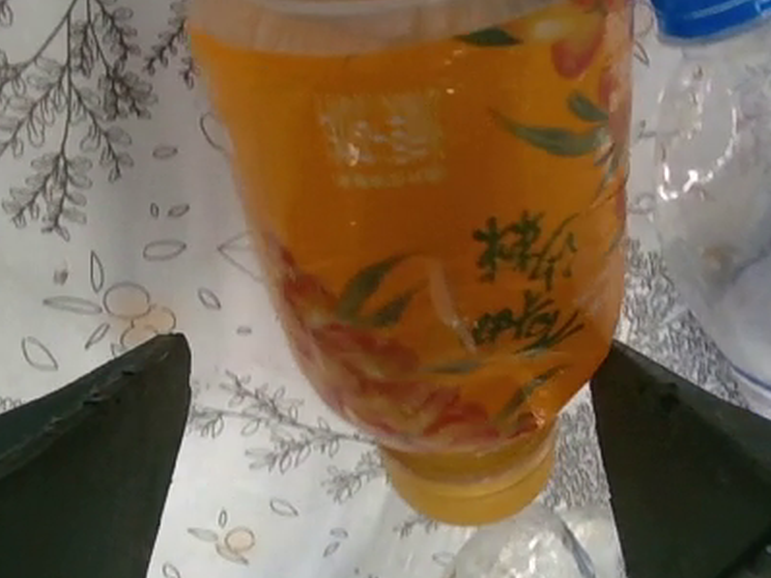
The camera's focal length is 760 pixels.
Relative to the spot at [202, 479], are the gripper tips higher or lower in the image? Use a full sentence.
In the image, the gripper tips appear higher than the spot at [202, 479].
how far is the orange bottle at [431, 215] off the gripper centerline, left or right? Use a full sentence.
The lateral shift required before the jaws line up with the orange bottle at [431, 215] is 0.7 centimetres to the right.
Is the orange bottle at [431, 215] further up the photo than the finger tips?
Yes.
